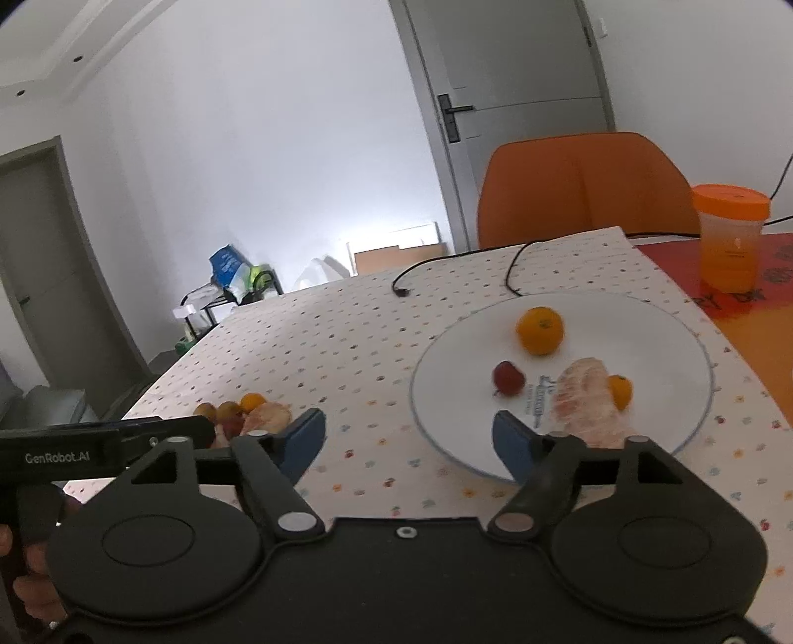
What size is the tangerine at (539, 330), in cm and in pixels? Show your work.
Real size ~ 3.9 cm
Edges: (539, 306), (539, 356)
Size in pixels = 356 - 306 = 50 px
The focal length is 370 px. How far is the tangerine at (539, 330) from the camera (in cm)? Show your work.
Distance = focal length * real size / size in pixels = 370 * 3.9 / 50 = 28.9 cm
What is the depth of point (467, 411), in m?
0.250
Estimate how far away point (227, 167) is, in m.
1.689
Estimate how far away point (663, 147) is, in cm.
96.7
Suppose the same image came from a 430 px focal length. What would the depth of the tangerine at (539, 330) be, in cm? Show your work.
Distance = focal length * real size / size in pixels = 430 * 3.9 / 50 = 33.5 cm
